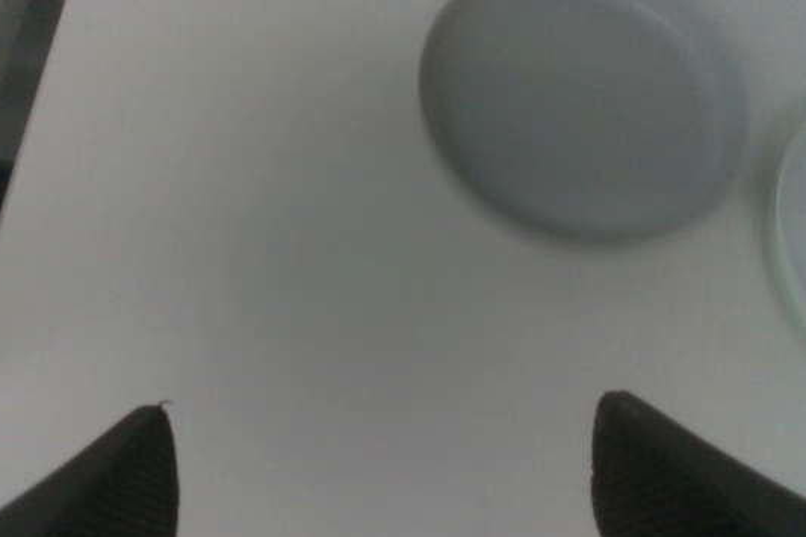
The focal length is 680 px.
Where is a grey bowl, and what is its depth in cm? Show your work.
Pixel: (582, 112)
Endpoints: (425, 121), (747, 121)
Span in pixels = 747 − 425 = 322 px
Real span ≈ 19.2 cm
Distance from the camera = focal length × real span ÷ span in pixels = 680 × 19.2 ÷ 322 = 40.5 cm
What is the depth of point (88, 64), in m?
0.399
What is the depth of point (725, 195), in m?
0.389
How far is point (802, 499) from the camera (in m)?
0.082
